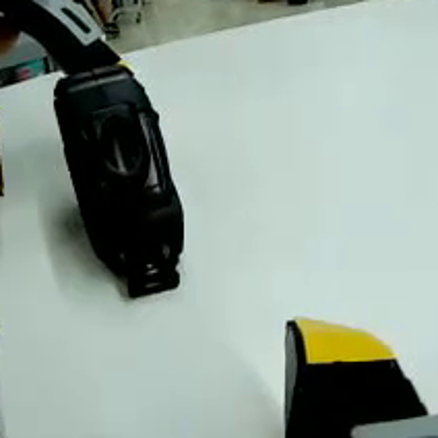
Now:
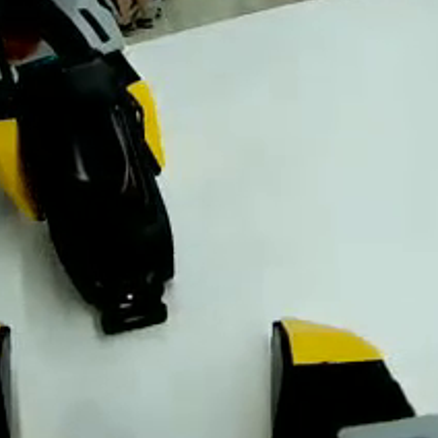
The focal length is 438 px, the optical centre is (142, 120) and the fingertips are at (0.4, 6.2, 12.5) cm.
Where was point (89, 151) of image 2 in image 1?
[126, 150]
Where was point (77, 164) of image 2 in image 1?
[117, 160]
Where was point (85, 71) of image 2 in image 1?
[114, 84]
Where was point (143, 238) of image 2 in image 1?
[153, 220]
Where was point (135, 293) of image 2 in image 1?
[155, 265]
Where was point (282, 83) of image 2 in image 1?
[269, 95]
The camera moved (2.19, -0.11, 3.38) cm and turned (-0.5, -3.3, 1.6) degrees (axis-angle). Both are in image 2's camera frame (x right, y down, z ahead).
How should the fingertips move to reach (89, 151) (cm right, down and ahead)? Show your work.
Same point in image 1: (126, 150)
Lens distortion: small
With the camera's turn undone = (126, 150) rotated by (0.5, 3.3, -1.6) degrees = (152, 146)
Disparity in x = 152 - 89 = 63 px
Pixels from centre = 152 - 142 = 10 px
Depth = (focal length · move right - pixels from centre · move ahead) / disparity = (438 · 2.19 - 10 · 3.38) / 63 = (959.22 - 33.8) / 63 = 925.42 / 63 = 14.7 cm
Right of the camera = (x - centre x) · depth / focal length = (89 - 142) · 14.7 / 438 = -1.8 cm
Down from the camera = (y - centre y) · depth / focal length = (151 - 120) · 14.7 / 438 = 1.0 cm
From the fingertips = (right, down, depth) - fingertips = (-1.8, 1.0, 14.7) - (0.4, 6.2, 12.5) = (-2.2, -5.2, 2.2) cm
If I closed now, would that point be between the fingertips? no
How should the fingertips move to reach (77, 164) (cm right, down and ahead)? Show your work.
Same point in image 1: (117, 160)
Lens distortion: small
With the camera's turn undone = (117, 160) rotated by (0.5, 3.3, -1.6) degrees = (143, 156)
Disparity in x = 143 - 77 = 66 px
Pixels from centre = 143 - 142 = 1 px
Depth = (focal length · move right - pixels from centre · move ahead) / disparity = (438 · 2.19 - 1 · 3.38) / 66 = (959.22 - 3.38) / 66 = 955.84 / 66 = 14.5 cm
Right of the camera = (x - centre x) · depth / focal length = (77 - 142) · 14.5 / 438 = -2.2 cm
Down from the camera = (y - centre y) · depth / focal length = (164 - 120) · 14.5 / 438 = 1.5 cm
From the fingertips = (right, down, depth) - fingertips = (-2.2, 1.5, 14.5) - (0.4, 6.2, 12.5) = (-2.6, -4.7, 2.0) cm
If I closed now, would that point be between the fingertips? no
